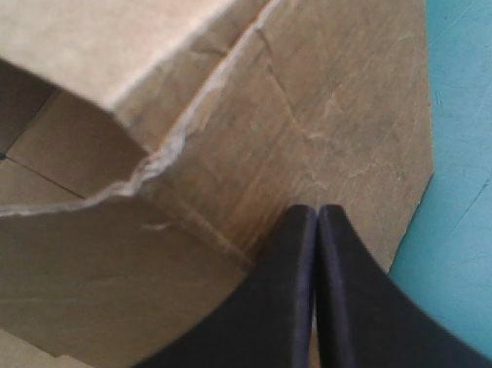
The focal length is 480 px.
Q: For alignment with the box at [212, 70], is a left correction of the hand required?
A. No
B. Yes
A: B
